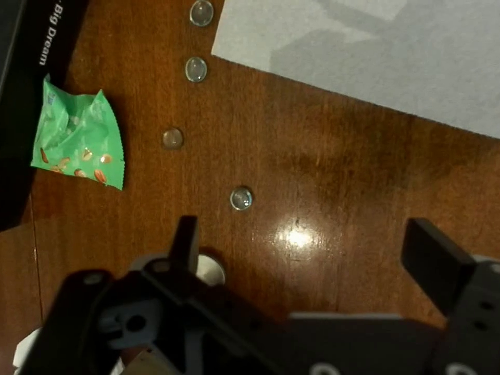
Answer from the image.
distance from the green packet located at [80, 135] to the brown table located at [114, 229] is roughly 93 mm
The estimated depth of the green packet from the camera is 325 mm.
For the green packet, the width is 77 mm.
